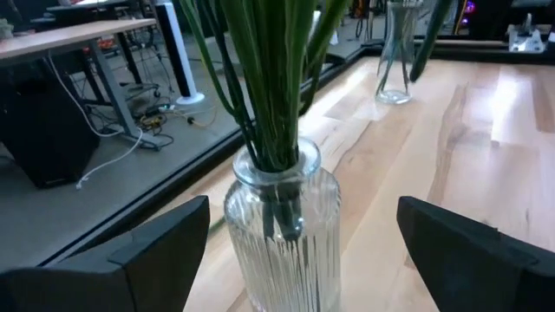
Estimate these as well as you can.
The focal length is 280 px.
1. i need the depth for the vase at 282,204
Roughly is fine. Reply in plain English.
I'd estimate 10 cm.
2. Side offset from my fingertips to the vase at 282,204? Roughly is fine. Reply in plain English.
Maybe 1 cm to the left.
